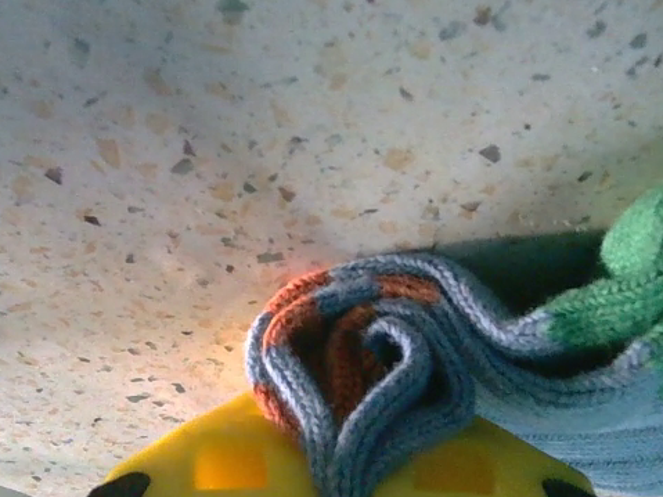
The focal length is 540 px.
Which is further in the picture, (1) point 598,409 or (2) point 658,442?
(2) point 658,442

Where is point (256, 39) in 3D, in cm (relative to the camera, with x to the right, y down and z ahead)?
(-0.8, -2.2, 5.5)

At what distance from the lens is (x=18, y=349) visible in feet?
0.33

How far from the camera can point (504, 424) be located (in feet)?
0.28

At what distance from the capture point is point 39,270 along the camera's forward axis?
83 millimetres

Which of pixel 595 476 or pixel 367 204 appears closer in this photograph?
pixel 367 204

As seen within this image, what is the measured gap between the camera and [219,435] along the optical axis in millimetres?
73

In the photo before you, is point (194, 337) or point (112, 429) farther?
point (112, 429)

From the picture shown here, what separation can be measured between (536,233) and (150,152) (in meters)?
0.05

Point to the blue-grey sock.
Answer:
(377, 344)

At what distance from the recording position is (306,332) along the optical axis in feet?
0.27

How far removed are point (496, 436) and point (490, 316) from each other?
0.02m

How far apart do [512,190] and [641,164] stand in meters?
0.02

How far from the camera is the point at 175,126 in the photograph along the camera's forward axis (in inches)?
2.50

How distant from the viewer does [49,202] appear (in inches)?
2.85

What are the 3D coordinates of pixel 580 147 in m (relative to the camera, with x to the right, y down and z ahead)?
(0.031, -0.013, 0.066)

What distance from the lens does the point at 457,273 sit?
0.08 metres

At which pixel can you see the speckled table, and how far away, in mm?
[172, 93], 60 mm
